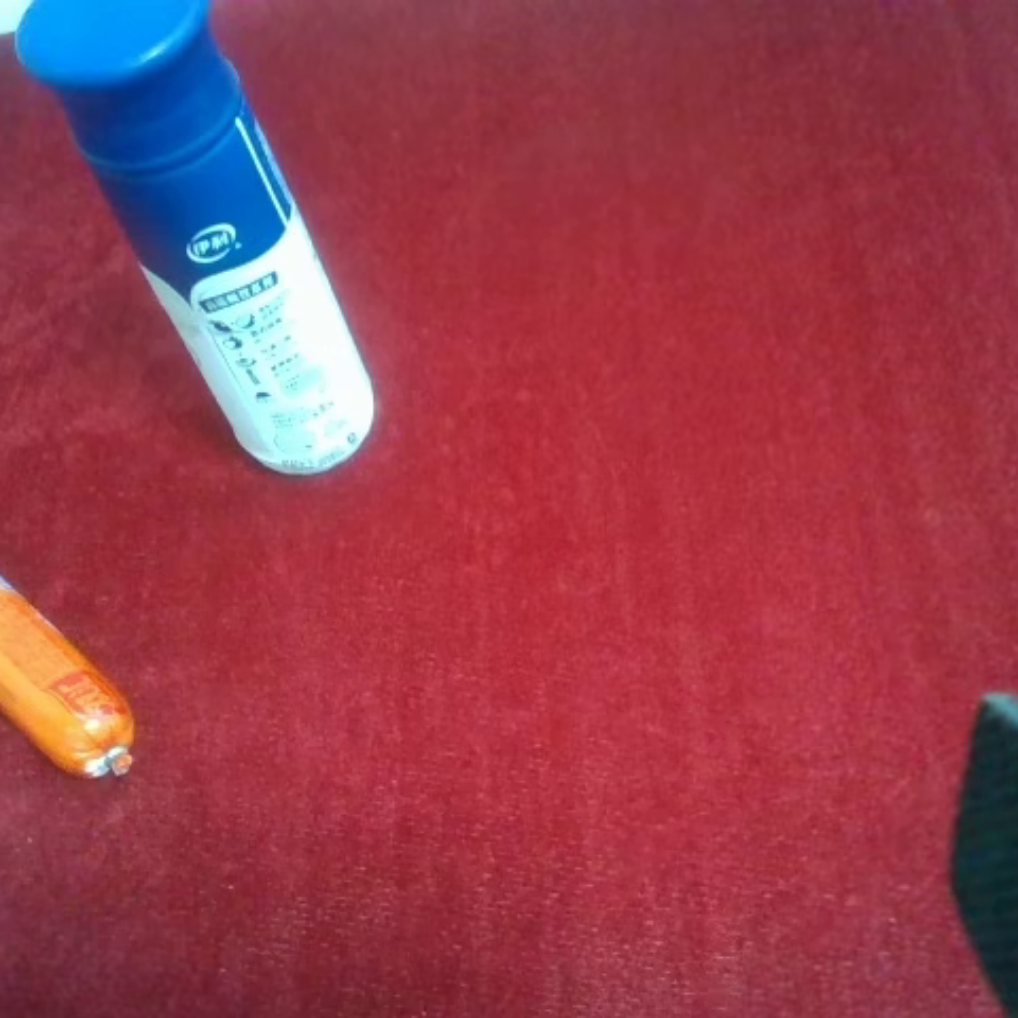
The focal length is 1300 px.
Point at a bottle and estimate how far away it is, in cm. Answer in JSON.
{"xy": [166, 132], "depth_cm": 33.2}
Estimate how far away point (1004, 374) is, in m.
0.437
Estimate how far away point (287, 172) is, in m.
0.547
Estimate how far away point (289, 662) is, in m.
0.425
